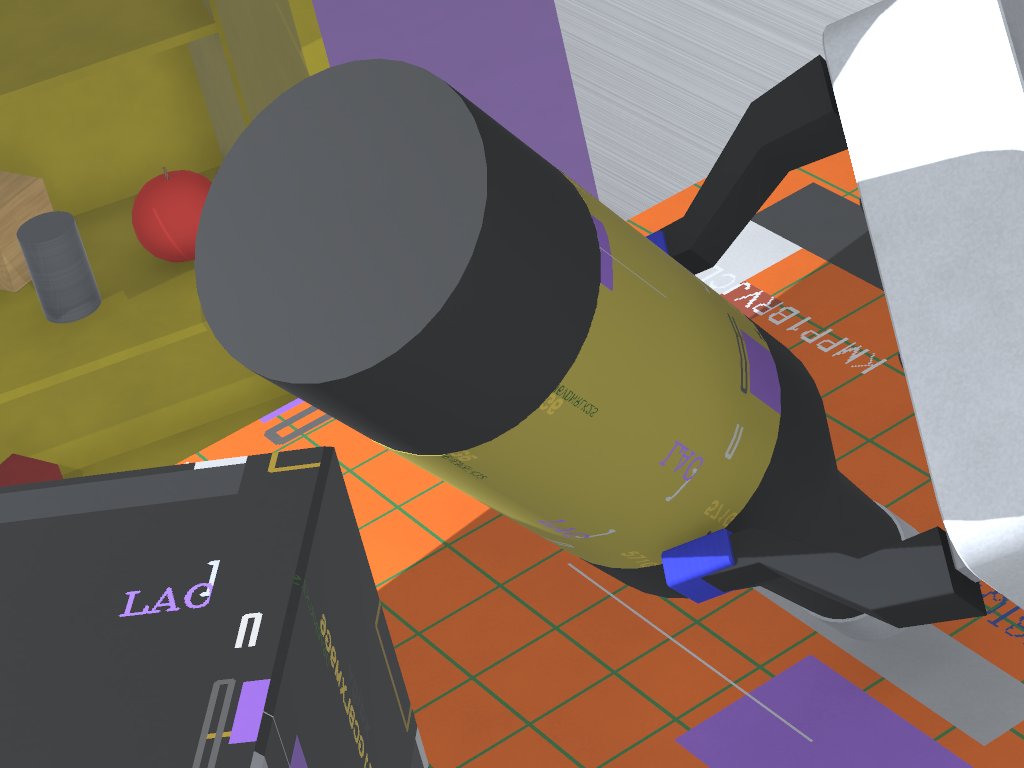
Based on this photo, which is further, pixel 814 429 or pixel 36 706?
pixel 814 429

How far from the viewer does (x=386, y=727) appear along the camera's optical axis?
32.7 centimetres

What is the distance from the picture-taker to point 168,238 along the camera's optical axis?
226.0cm

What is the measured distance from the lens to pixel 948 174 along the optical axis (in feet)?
1.84

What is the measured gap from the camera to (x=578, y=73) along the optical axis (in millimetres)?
1911

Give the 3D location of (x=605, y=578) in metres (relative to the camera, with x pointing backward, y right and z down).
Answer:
(-0.755, 0.024, 0.049)

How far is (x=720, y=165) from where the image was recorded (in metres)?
0.61

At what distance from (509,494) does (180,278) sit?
174.6cm

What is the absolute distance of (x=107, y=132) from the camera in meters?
2.37

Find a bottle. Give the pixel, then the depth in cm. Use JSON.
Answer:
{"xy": [514, 334], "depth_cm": 51.1}

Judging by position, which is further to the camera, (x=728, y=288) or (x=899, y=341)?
(x=728, y=288)

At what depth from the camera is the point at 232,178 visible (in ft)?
1.73

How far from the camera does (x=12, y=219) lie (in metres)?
2.29

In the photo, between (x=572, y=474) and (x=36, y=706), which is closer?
(x=36, y=706)

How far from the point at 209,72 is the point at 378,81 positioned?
177.4 centimetres

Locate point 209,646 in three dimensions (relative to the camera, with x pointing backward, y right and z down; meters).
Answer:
(-0.294, -0.030, 0.026)

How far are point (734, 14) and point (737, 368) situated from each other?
3.793ft
